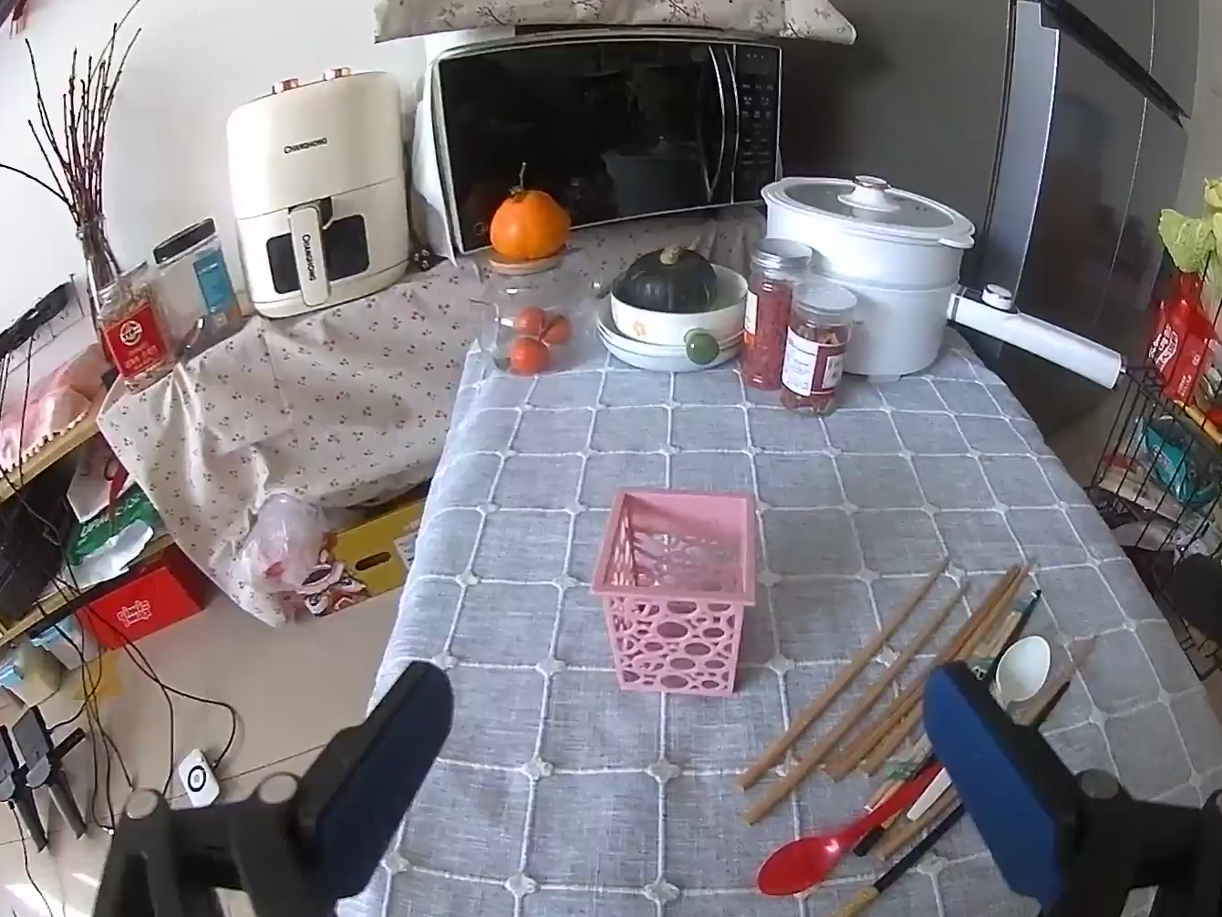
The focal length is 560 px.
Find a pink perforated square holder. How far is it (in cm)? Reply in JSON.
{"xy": [676, 558], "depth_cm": 34.0}
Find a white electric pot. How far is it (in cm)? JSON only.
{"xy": [894, 245], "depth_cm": 46.0}
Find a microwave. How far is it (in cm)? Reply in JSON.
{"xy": [636, 122], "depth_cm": 56.6}
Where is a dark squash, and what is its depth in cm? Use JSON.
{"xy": [676, 278], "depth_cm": 54.6}
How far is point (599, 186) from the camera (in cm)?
60.5
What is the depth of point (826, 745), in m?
0.292
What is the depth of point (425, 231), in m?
0.615
